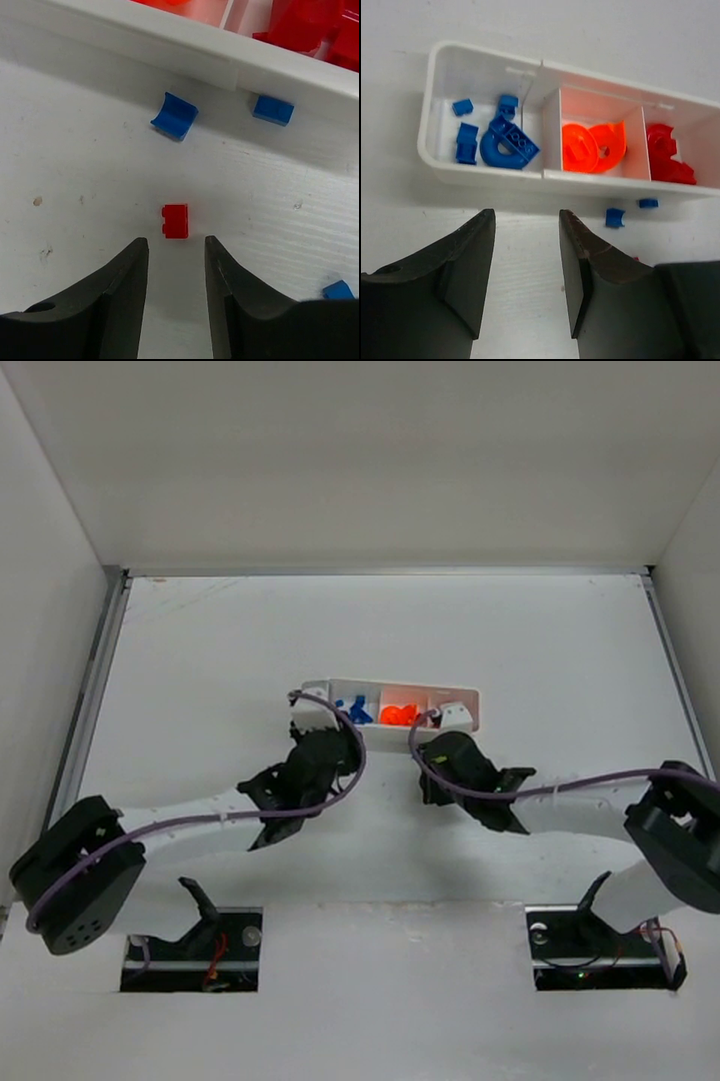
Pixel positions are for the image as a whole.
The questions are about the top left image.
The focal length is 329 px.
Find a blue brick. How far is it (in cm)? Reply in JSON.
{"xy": [273, 110], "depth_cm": 14.1}
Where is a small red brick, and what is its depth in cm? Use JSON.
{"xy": [176, 220], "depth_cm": 15.5}
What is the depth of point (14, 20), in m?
0.163
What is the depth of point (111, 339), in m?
0.077
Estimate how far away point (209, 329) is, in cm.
16.1
